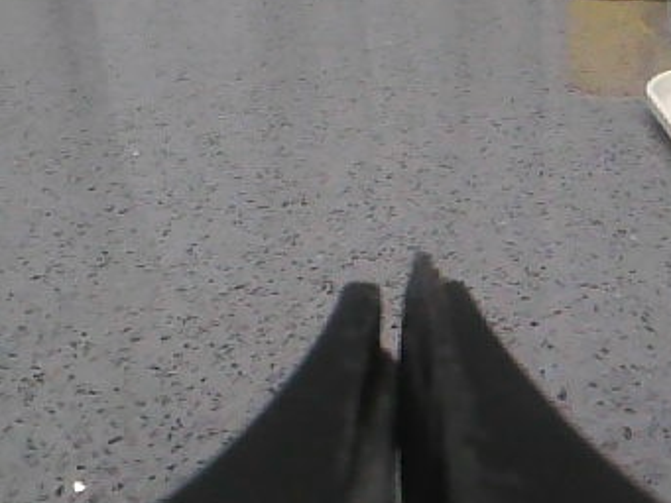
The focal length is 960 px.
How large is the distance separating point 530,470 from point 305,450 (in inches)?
0.71

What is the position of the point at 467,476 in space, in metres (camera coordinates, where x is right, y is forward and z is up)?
(0.010, 0.077, -0.017)

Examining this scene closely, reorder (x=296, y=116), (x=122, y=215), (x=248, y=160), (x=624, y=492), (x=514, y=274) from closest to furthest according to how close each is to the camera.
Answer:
1. (x=624, y=492)
2. (x=514, y=274)
3. (x=122, y=215)
4. (x=248, y=160)
5. (x=296, y=116)

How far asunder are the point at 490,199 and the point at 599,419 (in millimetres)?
126

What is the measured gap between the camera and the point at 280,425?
0.087 m

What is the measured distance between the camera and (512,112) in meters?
0.431

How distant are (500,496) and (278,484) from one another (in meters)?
0.017

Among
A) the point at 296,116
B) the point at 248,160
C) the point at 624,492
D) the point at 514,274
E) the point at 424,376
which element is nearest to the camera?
the point at 624,492

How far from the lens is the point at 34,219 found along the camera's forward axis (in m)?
0.366

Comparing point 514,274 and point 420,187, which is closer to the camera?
point 514,274

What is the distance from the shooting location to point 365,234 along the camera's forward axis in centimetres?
33.8

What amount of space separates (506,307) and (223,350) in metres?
0.084

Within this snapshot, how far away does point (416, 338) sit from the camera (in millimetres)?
113

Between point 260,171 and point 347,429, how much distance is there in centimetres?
31.1

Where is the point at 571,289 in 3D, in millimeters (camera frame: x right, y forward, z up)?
(73, 296, -12)

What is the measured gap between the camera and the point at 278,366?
0.899 feet

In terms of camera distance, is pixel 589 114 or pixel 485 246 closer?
pixel 485 246

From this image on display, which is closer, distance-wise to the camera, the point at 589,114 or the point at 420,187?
the point at 420,187

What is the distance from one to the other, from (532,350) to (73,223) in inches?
7.02

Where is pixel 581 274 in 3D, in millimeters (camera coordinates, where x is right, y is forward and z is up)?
(78, 304, -7)

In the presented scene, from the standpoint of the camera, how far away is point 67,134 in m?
0.441

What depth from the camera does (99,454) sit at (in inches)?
9.78

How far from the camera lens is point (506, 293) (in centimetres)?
29.8
